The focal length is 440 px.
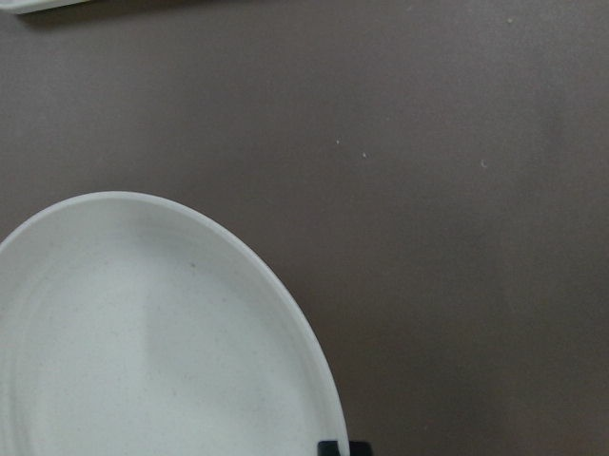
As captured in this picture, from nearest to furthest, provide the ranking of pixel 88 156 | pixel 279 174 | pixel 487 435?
pixel 487 435 < pixel 279 174 < pixel 88 156

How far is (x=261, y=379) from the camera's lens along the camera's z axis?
0.619ft

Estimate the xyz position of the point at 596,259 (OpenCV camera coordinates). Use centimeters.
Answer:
(11.5, 1.3, 17.3)

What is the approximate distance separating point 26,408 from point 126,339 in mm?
69

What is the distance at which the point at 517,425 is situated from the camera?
17.2cm

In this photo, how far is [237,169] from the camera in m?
0.217

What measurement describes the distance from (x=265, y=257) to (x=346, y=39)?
0.112 meters

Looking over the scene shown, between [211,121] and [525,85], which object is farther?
[211,121]

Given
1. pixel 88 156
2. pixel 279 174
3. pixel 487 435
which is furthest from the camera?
pixel 88 156

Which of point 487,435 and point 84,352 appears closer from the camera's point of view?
point 487,435

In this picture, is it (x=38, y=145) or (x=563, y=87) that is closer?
(x=563, y=87)

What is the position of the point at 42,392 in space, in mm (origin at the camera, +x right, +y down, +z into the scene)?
(-132, 84, 220)

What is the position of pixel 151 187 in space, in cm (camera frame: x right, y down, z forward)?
(-8.0, -2.0, 22.8)

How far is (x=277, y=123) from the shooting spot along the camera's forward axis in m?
0.215

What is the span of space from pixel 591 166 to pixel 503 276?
57 mm

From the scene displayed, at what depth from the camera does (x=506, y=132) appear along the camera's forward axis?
189 mm

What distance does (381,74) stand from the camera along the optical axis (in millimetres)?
206

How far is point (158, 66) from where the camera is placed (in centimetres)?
23.7

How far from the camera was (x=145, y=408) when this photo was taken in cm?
20.4

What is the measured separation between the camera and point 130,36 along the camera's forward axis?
24.5 cm

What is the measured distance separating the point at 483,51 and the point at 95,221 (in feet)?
0.633

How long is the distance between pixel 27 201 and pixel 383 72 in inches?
8.09

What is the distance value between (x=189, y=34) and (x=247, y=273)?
0.445 feet
